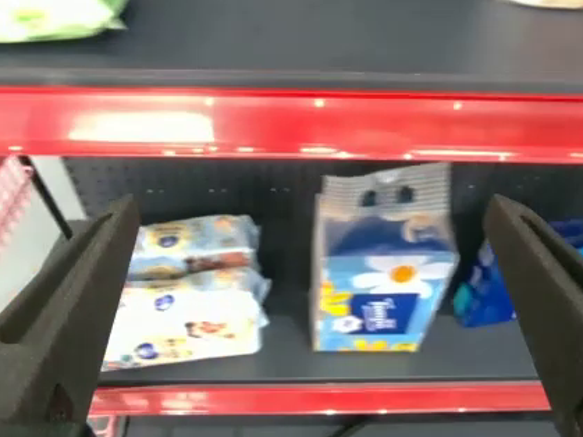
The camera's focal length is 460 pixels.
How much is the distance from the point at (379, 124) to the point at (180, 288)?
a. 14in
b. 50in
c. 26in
a
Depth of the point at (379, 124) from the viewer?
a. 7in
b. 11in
b
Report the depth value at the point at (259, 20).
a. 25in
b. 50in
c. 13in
c
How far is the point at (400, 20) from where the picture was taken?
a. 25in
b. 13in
b
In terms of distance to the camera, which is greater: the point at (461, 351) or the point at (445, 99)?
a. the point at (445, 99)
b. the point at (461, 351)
b
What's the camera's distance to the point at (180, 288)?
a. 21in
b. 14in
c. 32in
a
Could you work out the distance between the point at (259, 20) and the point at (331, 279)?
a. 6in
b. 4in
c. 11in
c
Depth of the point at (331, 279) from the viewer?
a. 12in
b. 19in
b
